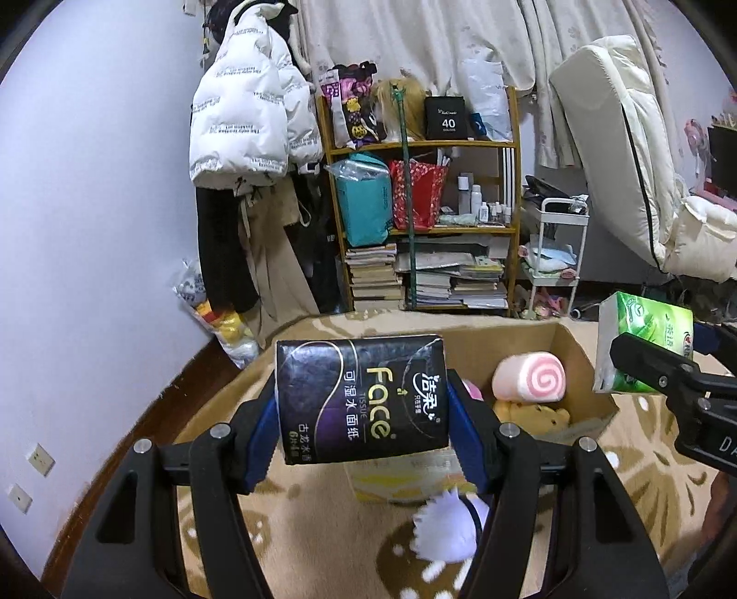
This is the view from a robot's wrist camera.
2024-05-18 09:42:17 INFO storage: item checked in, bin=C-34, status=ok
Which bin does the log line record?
The log line records bin C-34.

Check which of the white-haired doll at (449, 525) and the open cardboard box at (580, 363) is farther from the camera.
open cardboard box

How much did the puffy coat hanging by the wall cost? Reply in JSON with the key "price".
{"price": "can't tell from the photo"}

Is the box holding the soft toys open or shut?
Open at the top

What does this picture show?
Robot grippers hold packs of tissues over a bed with a patterned blanket and a box of soft toys, with a shelf, hanging clothes and a cream chair behind.

